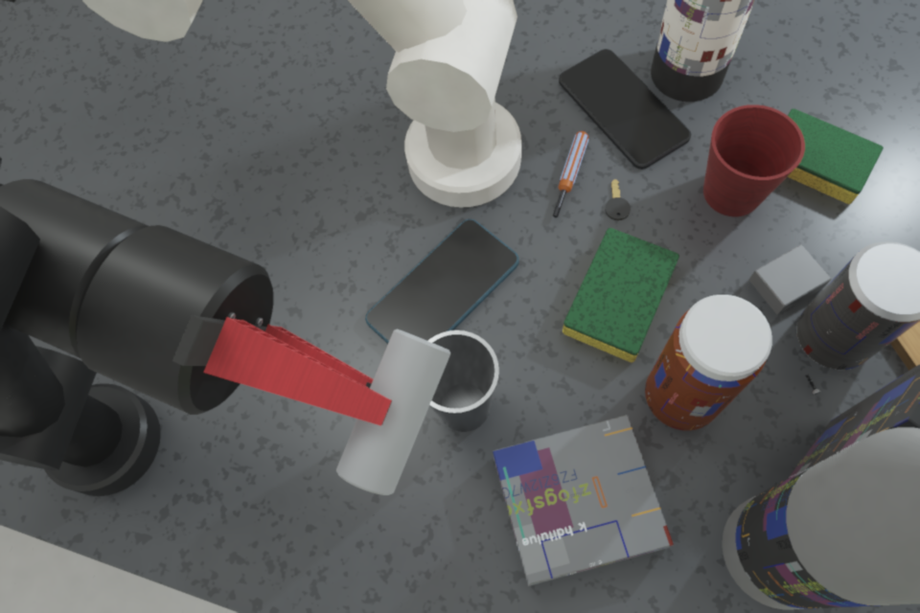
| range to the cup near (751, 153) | 71.1 centimeters. |
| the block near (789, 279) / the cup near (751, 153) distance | 13.1 centimeters. |
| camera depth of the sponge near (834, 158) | 70.7 centimeters. |
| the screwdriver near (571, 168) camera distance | 73.6 centimeters. |
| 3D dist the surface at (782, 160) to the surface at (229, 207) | 53.8 centimeters. |
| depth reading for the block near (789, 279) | 66.6 centimeters. |
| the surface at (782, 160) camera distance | 68.0 centimeters. |
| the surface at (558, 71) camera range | 80.0 centimeters. |
